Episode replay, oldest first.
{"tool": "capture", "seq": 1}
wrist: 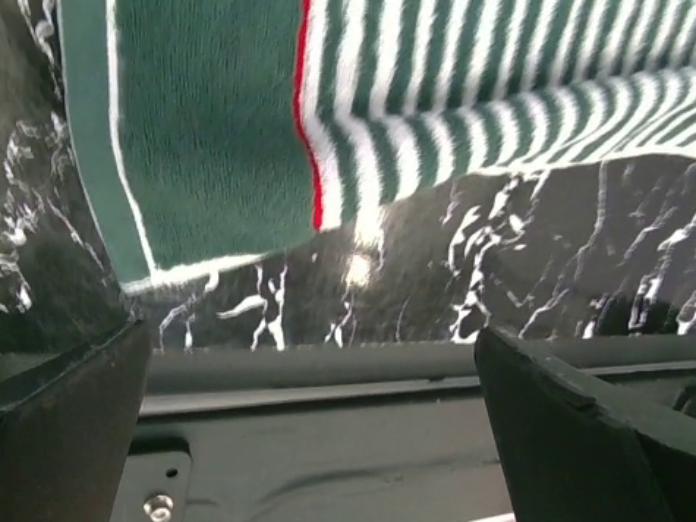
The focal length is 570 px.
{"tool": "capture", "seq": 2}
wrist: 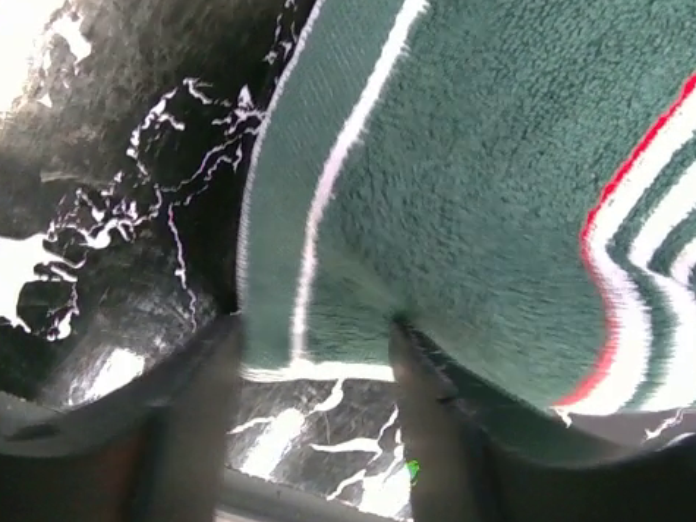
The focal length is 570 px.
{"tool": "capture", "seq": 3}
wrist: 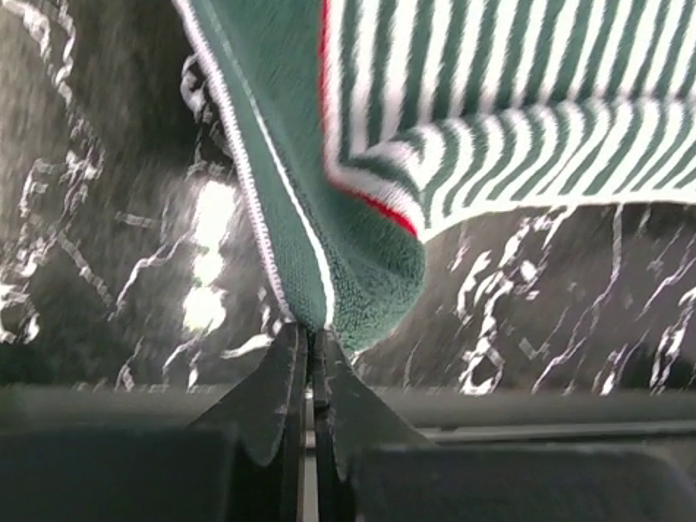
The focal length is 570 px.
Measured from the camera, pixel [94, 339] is 24cm away.
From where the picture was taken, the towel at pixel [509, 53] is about 26cm away.
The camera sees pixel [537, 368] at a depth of 35cm.
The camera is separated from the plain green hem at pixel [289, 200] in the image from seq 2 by 13cm.
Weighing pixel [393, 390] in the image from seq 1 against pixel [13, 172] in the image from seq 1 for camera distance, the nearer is pixel [13, 172] in the image from seq 1.
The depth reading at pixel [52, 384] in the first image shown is 9cm.
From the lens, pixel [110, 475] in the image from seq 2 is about 6cm away.
